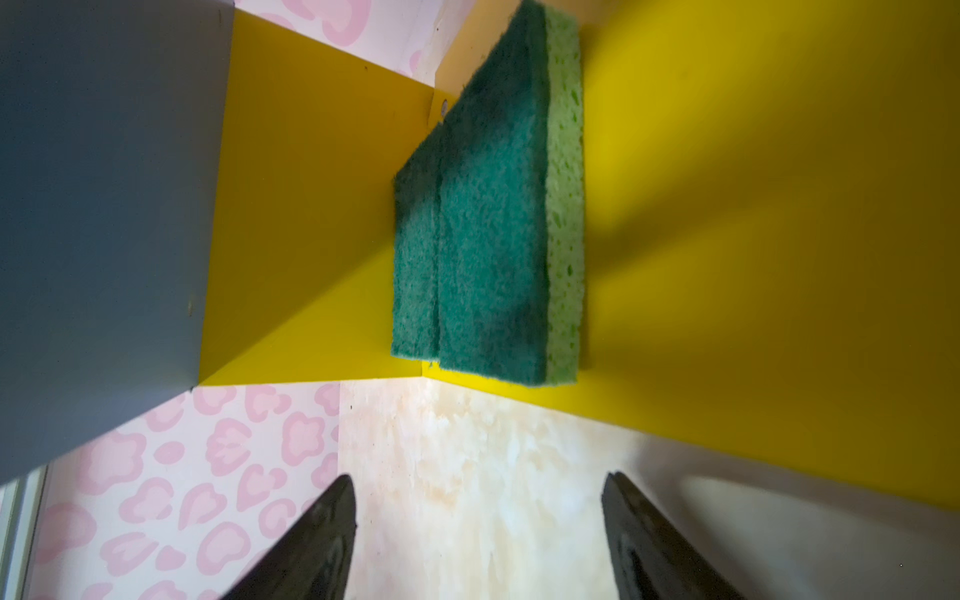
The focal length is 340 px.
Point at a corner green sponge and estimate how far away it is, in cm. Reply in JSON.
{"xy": [488, 186], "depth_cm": 12.5}
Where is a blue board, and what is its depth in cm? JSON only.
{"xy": [151, 53], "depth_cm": 9.5}
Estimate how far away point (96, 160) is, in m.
0.072
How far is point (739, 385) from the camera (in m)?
0.070
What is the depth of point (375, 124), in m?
0.227
